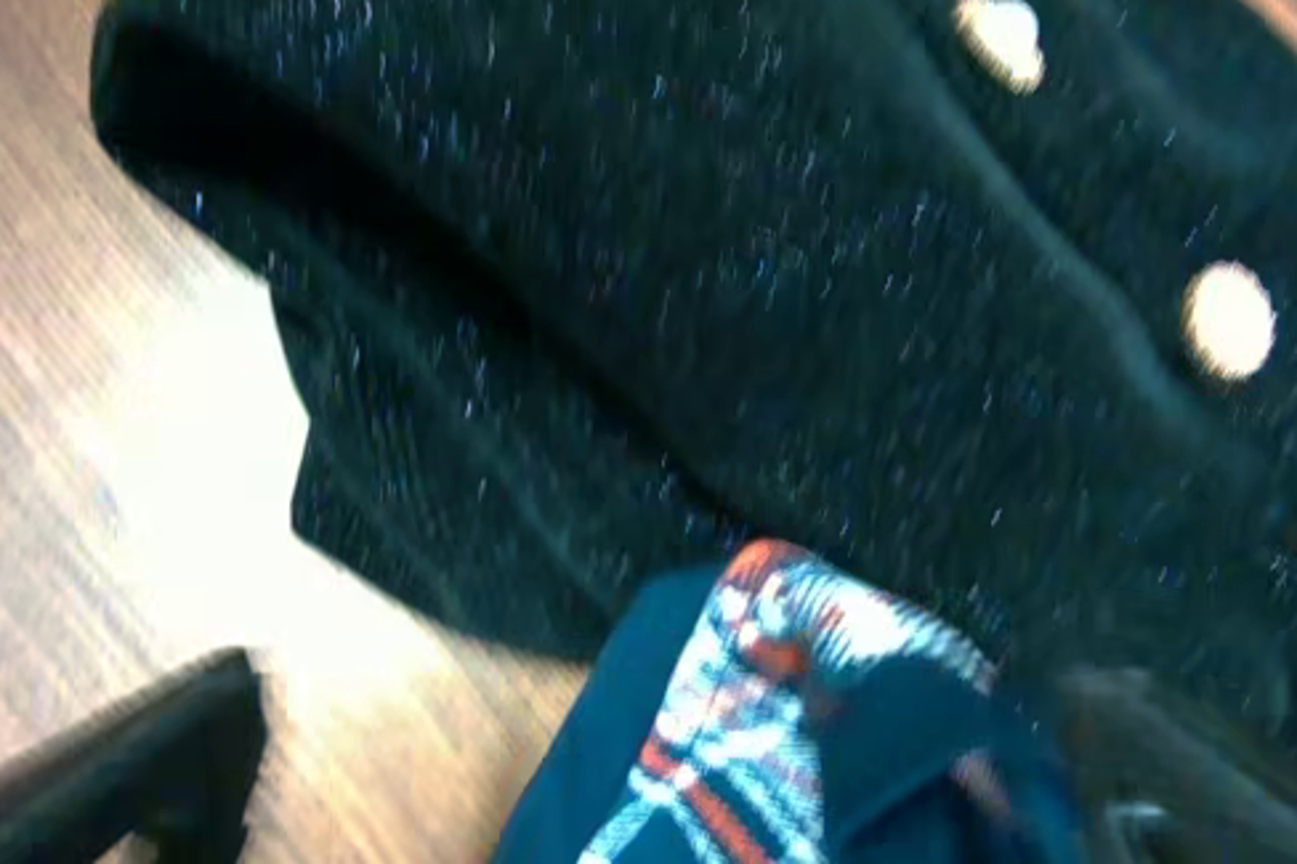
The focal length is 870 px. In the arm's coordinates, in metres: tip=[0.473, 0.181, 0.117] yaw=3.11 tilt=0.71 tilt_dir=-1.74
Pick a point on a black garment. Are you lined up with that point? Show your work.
Black garment: pixel (726, 280)
Going straight down, the gripper lands at: (614, 649)
Gap right in the picture ≈ 0.014 m
Gap up in the picture ≈ 0.063 m
Picture right, in the arm's axes = (cos(yaw), sin(yaw)) = (cos(3.11), sin(3.11)) = (-1.000, 0.032)
Picture up, in the arm's axes = (-sin(yaw), cos(yaw)) = (-0.032, -1.000)
Move = gap right × picture right + gap up × picture up = 0.014 × (-1.000, 0.032) + 0.063 × (-0.032, -1.000) = (-0.016, -0.063) m
Target = tip + move = (0.473, 0.181) + (-0.016, -0.063) = (0.457, 0.118) m
Distance to move = √((-0.016)² + (-0.063)²) = 0.065 m
Lined up (within 0.02 m)? 0.065 ≥ 0.02, so no
